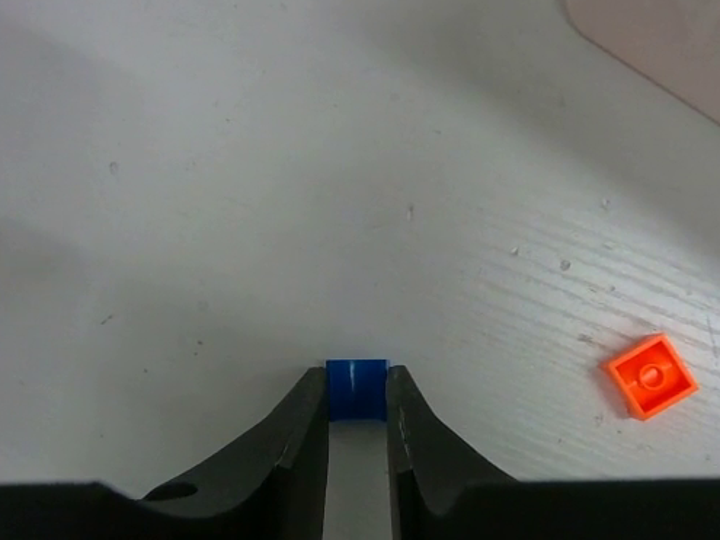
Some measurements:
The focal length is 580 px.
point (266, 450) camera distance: 90 mm
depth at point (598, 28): 150 mm
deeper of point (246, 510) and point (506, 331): point (506, 331)
